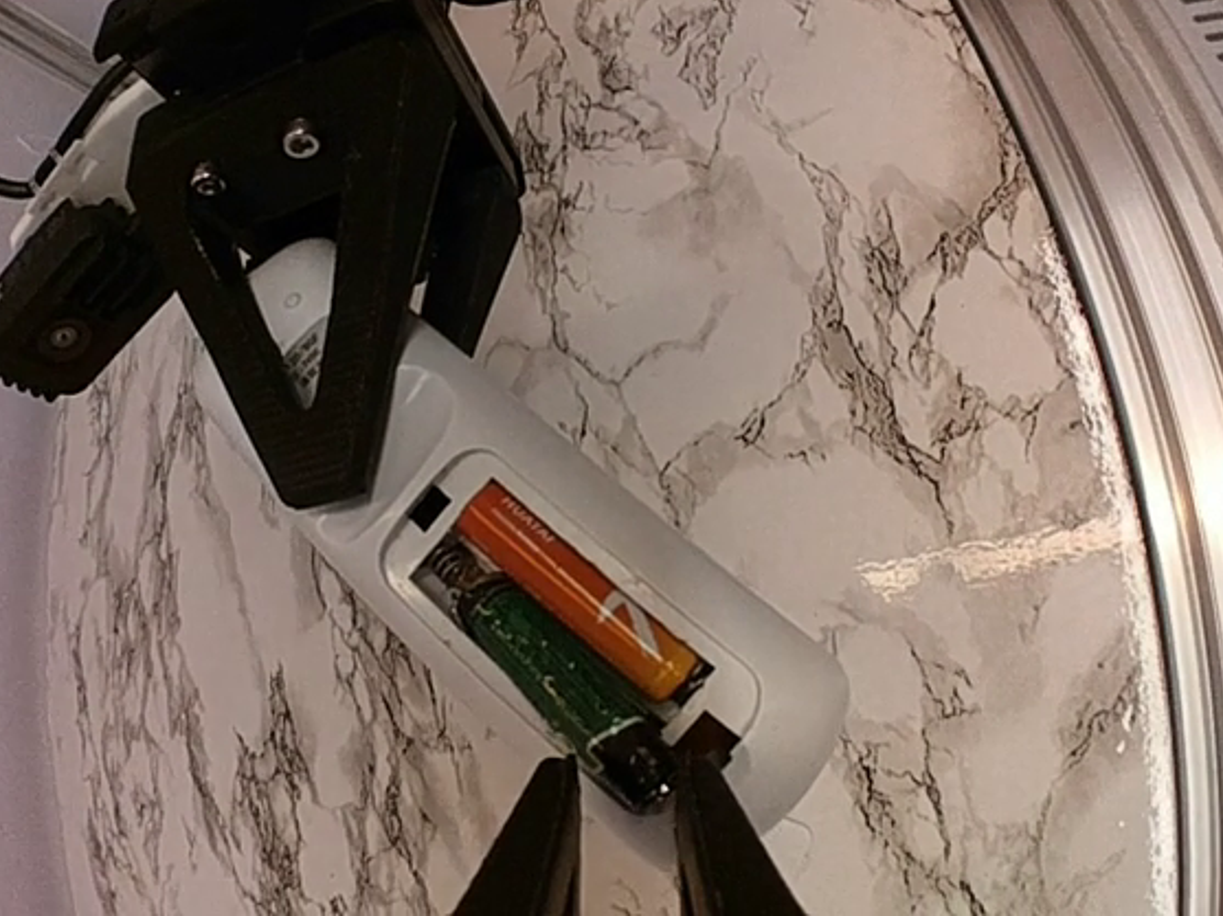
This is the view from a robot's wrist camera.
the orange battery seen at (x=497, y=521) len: 44 millimetres
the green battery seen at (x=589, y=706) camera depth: 101 millimetres
